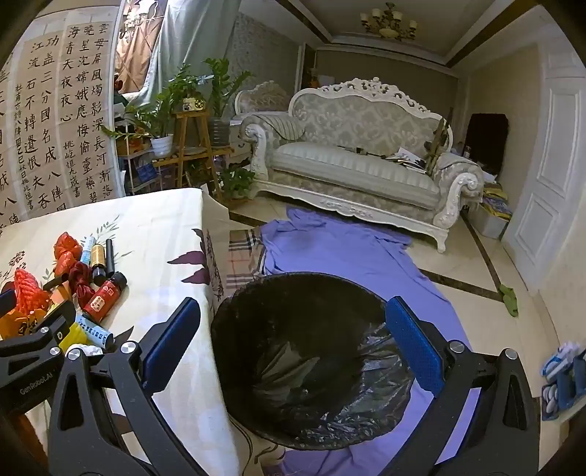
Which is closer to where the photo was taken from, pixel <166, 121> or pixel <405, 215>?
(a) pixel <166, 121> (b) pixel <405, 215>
(a)
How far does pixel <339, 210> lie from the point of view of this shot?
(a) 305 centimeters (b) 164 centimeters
(b)
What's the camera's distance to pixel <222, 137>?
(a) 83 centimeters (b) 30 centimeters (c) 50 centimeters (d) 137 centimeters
(d)
